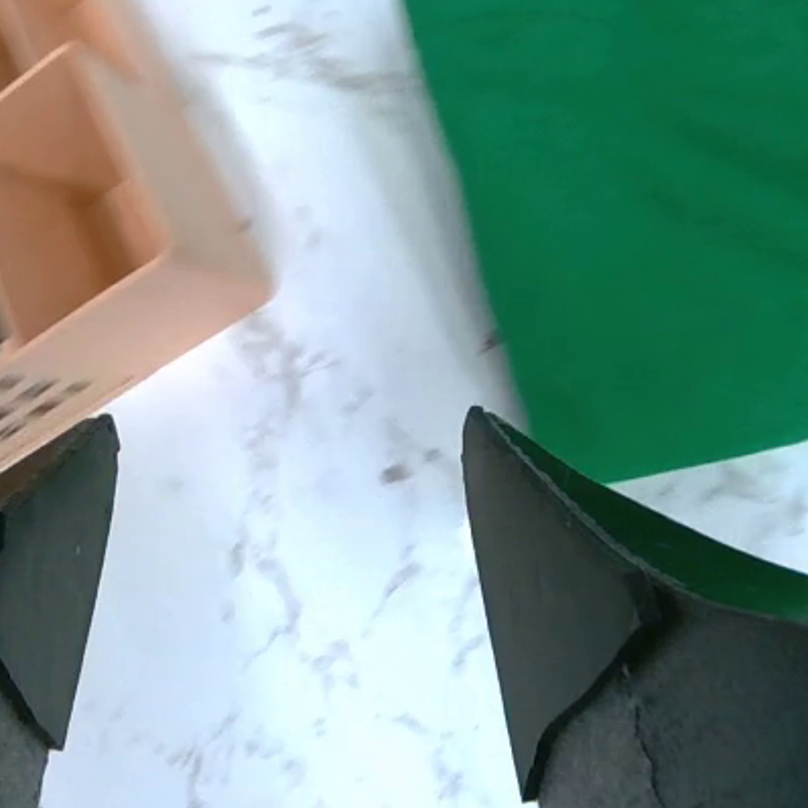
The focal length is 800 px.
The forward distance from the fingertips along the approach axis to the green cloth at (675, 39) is 17 centimetres.
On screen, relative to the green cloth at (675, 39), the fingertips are lower.
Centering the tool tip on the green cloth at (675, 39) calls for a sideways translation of 13 centimetres right.
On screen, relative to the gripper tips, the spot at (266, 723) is lower.
